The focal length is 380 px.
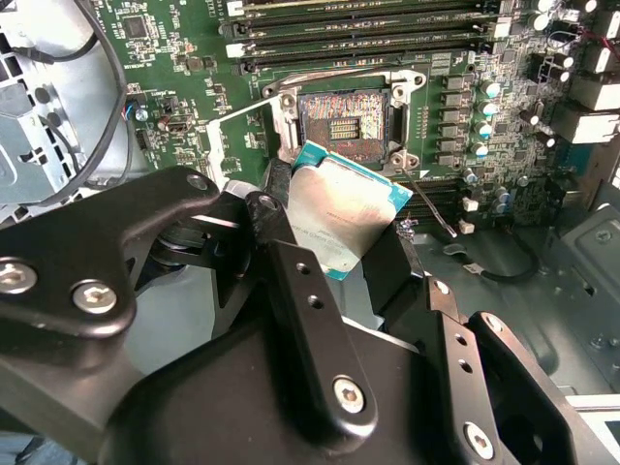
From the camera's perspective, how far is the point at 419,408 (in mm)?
77

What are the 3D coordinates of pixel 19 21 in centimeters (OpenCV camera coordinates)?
(-17.6, -12.7, 23.1)

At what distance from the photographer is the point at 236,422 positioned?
0.058 m

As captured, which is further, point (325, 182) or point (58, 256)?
point (325, 182)

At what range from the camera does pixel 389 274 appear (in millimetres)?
132

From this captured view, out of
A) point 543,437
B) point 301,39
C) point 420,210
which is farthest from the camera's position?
point 420,210

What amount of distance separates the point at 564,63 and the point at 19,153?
0.978ft

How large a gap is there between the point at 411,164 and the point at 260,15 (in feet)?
0.451

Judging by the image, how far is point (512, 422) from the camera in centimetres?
9.2

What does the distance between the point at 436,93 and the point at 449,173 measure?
2.37 inches

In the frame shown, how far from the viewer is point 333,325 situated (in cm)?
7.6

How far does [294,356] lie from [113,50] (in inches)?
9.21

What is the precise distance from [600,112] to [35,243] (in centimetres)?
27.7

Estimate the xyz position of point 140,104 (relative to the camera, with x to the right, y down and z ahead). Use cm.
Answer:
(-11.0, -8.3, 25.1)

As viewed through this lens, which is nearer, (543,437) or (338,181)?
(543,437)

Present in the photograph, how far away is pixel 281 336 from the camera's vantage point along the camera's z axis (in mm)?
76

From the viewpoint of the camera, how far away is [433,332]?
0.097 m

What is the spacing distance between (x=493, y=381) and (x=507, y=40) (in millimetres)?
210

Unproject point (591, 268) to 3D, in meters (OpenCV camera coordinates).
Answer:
(0.167, 0.023, 0.224)

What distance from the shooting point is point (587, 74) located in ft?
0.739

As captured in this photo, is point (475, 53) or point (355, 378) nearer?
point (355, 378)

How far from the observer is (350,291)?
0.864ft

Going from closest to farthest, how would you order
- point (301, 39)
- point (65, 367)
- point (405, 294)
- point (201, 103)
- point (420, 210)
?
point (65, 367) < point (405, 294) < point (301, 39) < point (201, 103) < point (420, 210)
